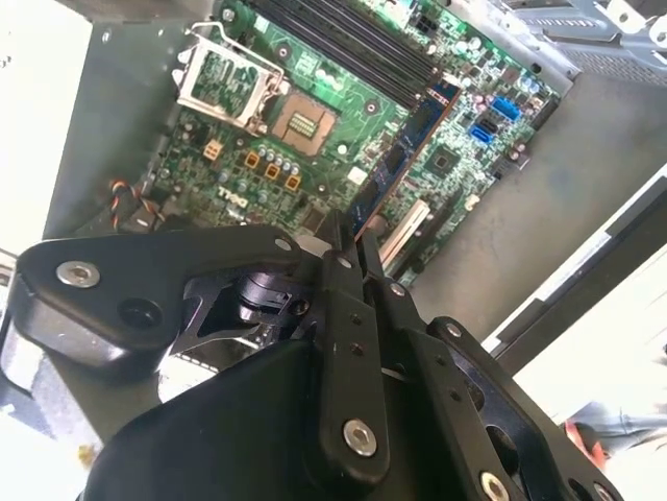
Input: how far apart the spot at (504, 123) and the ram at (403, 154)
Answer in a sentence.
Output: The distance is about 0.212 m.
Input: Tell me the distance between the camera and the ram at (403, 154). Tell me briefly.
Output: Somewhere near 0.143 m.
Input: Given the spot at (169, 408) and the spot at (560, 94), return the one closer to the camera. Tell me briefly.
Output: The spot at (169, 408), it seems.
